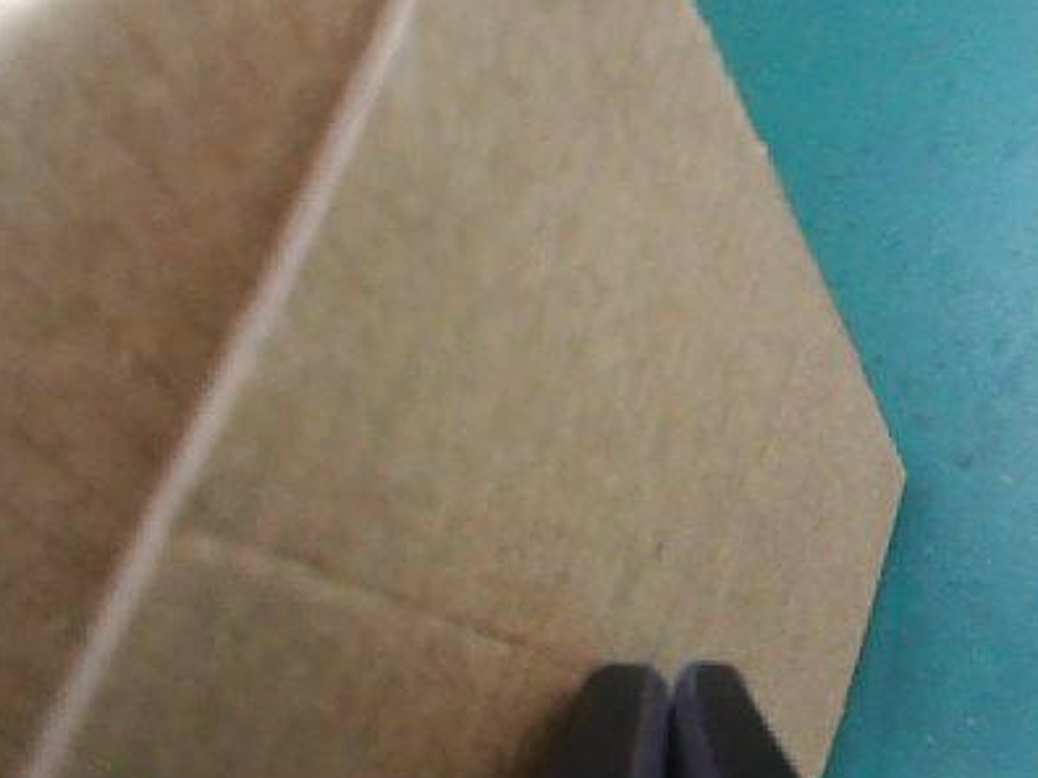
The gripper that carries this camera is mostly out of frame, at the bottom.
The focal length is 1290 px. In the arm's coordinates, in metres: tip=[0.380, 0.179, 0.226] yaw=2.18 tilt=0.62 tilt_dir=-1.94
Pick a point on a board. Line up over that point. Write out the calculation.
Board: pixel (342, 425)
Spot straight below the gripper: (920, 685)
Error right in the picture ~ -0.002 m
Error up in the picture ~ 0.025 m
Picture right, in the arm's axes = (cos(yaw), sin(yaw)) = (cos(2.18), sin(2.18)) = (-0.572, 0.820)
Picture up, in the arm's axes = (-sin(yaw), cos(yaw)) = (-0.820, -0.572)
Move = error right * picture right + error up * picture up = -0.002 * (-0.572, 0.820) + 0.025 * (-0.820, -0.572) = (-0.019, -0.016) m
Goal = tip + move = (0.380, 0.179) + (-0.019, -0.016) = (0.361, 0.163) m
Distance to move = sqrt((-0.019)**2 + (-0.016)**2) = 0.025 m
Lined up before the move (within 0.02 m)? 0.025 >= 0.02, so no
